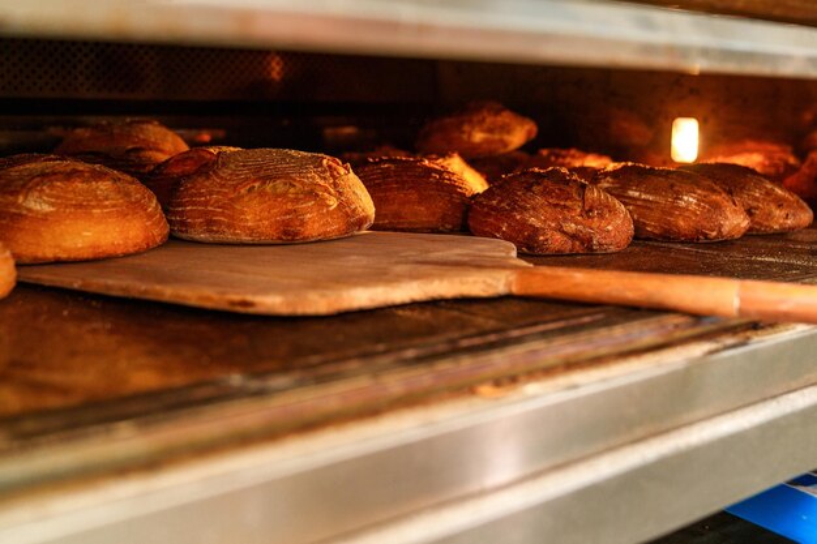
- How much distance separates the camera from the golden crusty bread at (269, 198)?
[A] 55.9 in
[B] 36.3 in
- A
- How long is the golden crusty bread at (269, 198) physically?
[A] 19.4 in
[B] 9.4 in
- B
